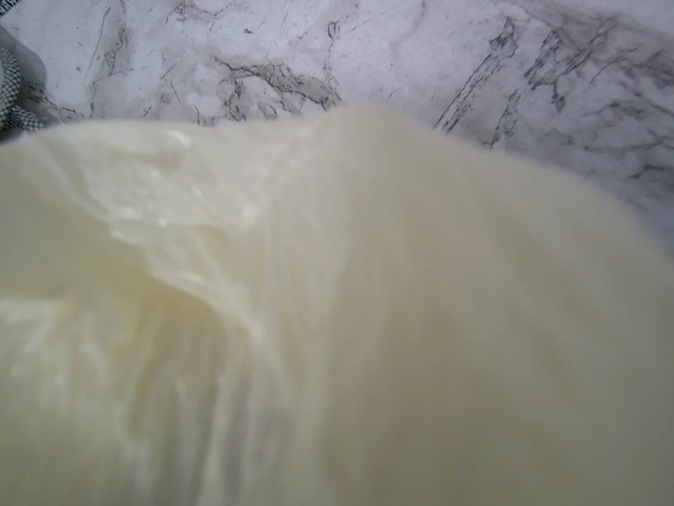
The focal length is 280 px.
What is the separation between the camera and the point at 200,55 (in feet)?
0.605

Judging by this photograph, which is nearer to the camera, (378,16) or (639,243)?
(639,243)

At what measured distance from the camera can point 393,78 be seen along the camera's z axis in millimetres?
156

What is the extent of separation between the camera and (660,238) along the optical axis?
12.7 centimetres

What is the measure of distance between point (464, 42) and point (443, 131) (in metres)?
0.052

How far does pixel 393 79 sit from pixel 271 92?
7.0 centimetres

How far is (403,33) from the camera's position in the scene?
161mm

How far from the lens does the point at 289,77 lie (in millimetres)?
167

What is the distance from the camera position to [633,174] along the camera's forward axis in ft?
0.433

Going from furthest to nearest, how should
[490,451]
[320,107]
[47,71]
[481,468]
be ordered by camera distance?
[47,71] → [320,107] → [490,451] → [481,468]

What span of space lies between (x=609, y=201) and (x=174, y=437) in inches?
8.92

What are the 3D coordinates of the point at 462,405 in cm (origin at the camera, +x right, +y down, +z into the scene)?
(5.5, 6.3, 12.7)

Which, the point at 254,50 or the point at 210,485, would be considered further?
the point at 254,50

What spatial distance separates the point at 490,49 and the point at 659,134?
87mm

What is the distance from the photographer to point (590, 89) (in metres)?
0.141

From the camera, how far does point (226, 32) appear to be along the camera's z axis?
18.5 centimetres

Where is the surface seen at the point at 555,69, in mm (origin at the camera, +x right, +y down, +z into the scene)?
(112, -88, 146)

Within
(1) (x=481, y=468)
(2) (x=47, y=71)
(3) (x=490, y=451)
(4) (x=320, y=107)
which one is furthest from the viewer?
(2) (x=47, y=71)

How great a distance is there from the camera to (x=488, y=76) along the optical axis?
0.149 meters

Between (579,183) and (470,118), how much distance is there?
0.058 metres

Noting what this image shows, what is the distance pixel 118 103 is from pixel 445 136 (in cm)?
21.0

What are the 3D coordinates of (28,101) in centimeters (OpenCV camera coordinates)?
(-22.0, -10.0, 19.7)

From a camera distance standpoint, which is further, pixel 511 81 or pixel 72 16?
pixel 72 16
